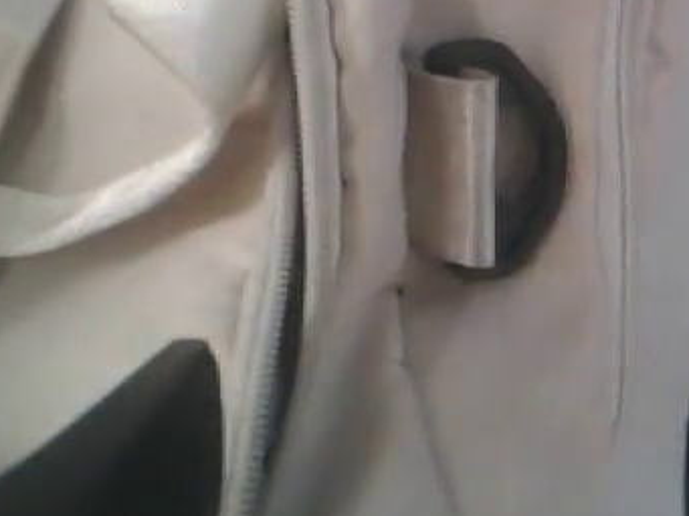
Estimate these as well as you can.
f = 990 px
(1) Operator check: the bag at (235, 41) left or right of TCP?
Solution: left
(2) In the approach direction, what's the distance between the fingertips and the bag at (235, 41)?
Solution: about 10 cm
